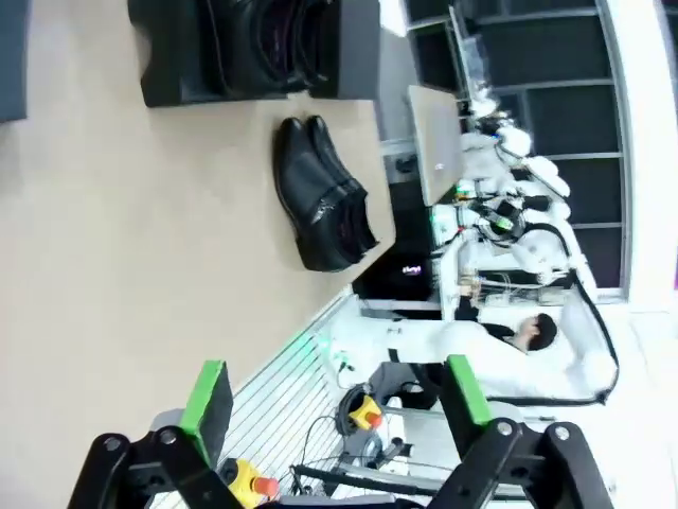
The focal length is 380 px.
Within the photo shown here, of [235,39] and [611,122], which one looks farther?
[611,122]

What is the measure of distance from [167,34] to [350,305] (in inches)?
33.86

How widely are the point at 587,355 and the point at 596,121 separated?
424.6cm

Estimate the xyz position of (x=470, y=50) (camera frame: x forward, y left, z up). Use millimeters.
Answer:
(4234, -1717, 2710)

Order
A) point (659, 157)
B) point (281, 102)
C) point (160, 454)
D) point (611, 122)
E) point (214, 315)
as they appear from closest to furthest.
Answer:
point (160, 454), point (214, 315), point (281, 102), point (659, 157), point (611, 122)

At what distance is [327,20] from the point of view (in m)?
0.62

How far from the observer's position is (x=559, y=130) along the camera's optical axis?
3918 mm

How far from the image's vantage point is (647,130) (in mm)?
3007

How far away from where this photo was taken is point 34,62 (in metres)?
0.26

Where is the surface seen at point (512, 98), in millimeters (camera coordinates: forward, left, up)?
(4120, -2158, 2010)

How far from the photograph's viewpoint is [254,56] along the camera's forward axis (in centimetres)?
35.5

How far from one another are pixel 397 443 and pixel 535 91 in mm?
4443

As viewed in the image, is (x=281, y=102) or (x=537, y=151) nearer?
(x=281, y=102)

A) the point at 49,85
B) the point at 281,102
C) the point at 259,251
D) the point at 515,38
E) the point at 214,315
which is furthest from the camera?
the point at 515,38

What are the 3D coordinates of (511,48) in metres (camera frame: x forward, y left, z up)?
(3.911, -2.149, 2.630)

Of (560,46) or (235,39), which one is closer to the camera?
(235,39)

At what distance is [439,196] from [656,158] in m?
3.18

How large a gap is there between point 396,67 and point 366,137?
151.54 inches

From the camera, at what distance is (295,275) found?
2.138 feet

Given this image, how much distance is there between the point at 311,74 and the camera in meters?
0.43

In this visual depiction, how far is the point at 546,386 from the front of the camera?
0.73m

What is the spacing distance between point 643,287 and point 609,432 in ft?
6.96

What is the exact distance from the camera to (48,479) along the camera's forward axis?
0.825ft
